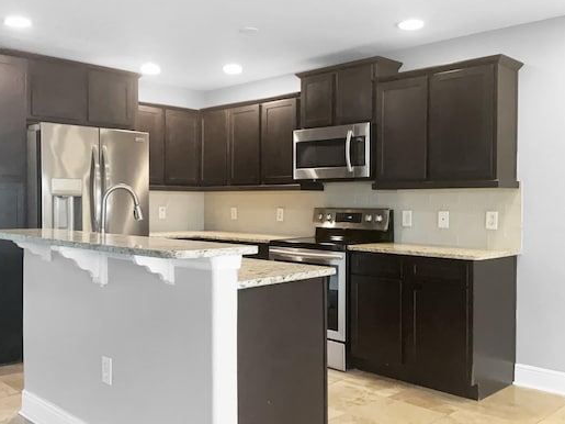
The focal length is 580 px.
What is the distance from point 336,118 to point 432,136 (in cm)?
84

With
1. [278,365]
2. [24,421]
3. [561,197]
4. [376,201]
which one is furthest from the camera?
[376,201]

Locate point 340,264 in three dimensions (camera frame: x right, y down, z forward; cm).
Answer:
(41, 37, 414)

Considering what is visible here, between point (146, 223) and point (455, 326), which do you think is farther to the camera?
point (146, 223)

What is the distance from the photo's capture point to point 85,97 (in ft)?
14.9

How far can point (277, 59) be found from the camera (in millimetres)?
4708

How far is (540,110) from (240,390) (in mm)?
2737

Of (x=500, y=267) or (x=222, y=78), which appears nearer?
(x=500, y=267)

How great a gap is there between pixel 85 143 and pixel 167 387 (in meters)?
2.56

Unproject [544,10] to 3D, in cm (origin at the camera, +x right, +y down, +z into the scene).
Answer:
(156, -120, 353)

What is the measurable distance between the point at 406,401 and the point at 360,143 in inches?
71.5

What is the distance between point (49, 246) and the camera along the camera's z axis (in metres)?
2.66

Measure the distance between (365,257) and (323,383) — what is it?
1.59 meters

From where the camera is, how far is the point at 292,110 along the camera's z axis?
4967 millimetres

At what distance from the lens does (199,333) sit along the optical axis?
2132 mm

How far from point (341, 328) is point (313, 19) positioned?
6.92ft

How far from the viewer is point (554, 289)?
373cm

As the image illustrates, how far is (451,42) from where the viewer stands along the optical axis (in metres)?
4.16

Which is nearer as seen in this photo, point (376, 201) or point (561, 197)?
point (561, 197)

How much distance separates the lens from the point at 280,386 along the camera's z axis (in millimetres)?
2352

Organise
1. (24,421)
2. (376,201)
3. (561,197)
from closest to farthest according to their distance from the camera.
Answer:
(24,421)
(561,197)
(376,201)

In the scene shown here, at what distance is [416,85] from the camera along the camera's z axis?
4005 millimetres

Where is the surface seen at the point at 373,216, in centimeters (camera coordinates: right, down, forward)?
(71, 4, 454)
